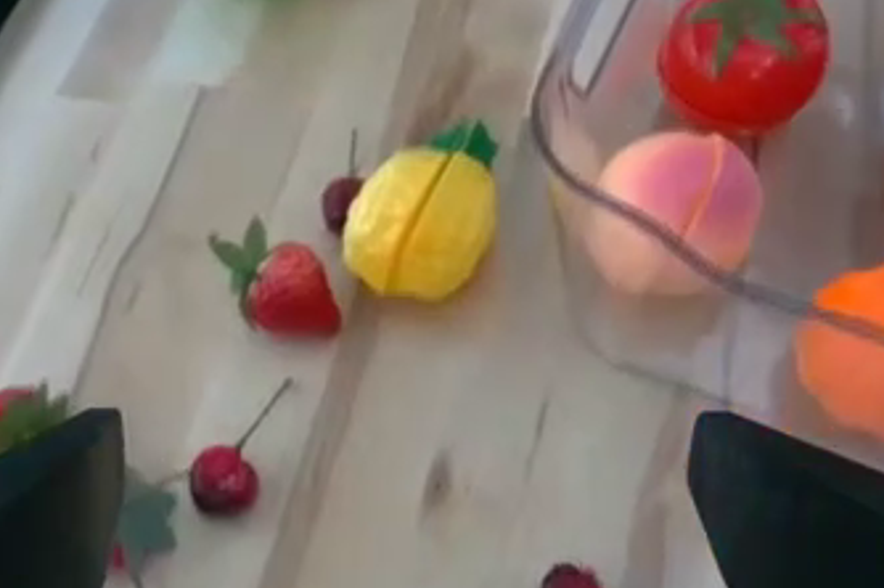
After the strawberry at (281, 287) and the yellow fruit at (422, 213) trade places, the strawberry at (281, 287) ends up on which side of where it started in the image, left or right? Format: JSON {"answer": "right"}
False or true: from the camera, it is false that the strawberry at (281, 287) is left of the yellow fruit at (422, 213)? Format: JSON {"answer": "false"}
